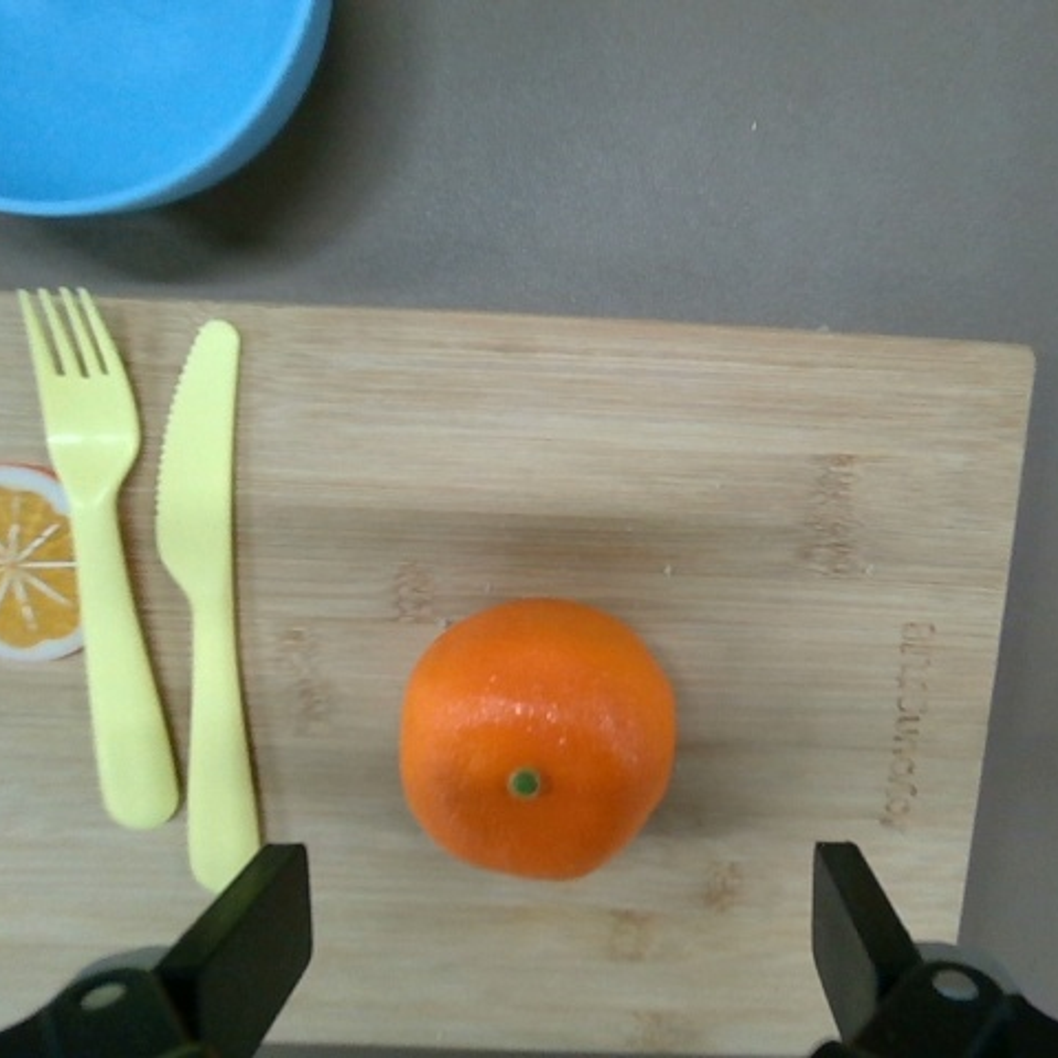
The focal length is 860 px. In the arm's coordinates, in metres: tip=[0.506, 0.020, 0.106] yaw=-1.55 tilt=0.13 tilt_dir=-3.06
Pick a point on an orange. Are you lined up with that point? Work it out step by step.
Orange: at (536, 739)
Going straight down, the gripper lands at: (573, 761)
Error right in the picture ≈ -0.009 m
Error up in the picture ≈ 0.005 m
Picture right, in the arm's axes = (cos(yaw), sin(yaw)) = (cos(-1.55), sin(-1.55)) = (0.021, -1.000)
Picture up, in the arm's axes = (-sin(yaw), cos(yaw)) = (1.000, 0.021)
Move = error right × picture right + error up × picture up = -0.009 × (0.021, -1.000) + 0.005 × (1.000, 0.021) = (0.005, 0.009) m
Target = tip + move = (0.506, 0.020) + (0.005, 0.009) = (0.511, 0.029) m
Length of the move = √(0.005² + 0.009²) = 0.010 m
Lined up (within 0.02 m)? 0.010 < 0.02, so yes
